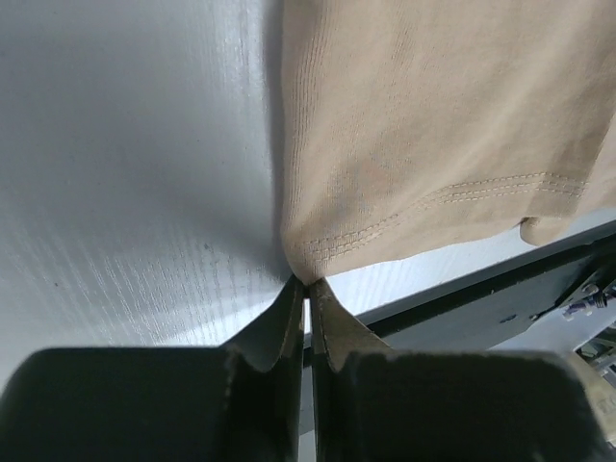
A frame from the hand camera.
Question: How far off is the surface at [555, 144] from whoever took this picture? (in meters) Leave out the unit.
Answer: 0.155

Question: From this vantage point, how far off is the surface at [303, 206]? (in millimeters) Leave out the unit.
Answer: 120

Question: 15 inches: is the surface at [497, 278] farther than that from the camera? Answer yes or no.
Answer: No.

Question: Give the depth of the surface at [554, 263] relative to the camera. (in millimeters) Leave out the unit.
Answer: 275

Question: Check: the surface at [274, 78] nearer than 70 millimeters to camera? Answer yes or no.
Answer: No.

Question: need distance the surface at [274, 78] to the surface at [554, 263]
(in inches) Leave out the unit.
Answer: 10.8

